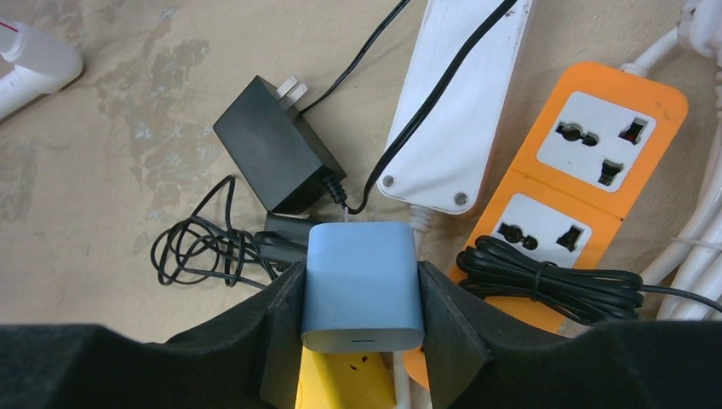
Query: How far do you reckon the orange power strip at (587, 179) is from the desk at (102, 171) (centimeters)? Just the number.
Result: 35.2
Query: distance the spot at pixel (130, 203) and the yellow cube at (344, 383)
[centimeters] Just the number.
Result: 23.8
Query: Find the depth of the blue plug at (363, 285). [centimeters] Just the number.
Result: 12.7
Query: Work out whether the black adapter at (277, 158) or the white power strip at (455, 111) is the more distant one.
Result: black adapter
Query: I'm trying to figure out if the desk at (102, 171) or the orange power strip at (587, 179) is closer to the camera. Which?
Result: orange power strip
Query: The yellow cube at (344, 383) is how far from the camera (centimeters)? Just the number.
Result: 15.6
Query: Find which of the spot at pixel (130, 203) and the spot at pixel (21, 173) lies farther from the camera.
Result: spot at pixel (21, 173)
